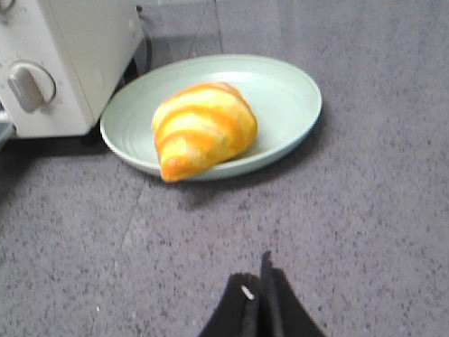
Query: Along the approach axis only, how far from the fingertips to the plate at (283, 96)? Measure in cm. Leave out the unit.
Result: 33.5
Query: how much left or right till im lined up with the plate
Measure in cm. Leave out the unit. Use signs: + is right.
Result: 2.7
Query: Give the along-axis distance from the fingertip plane to the bread. Measure in cm. Leave out the unit.
Result: 21.2
Query: In this wrist-cam shot, is the bread on the left or the right side of the fingers?
Result: left
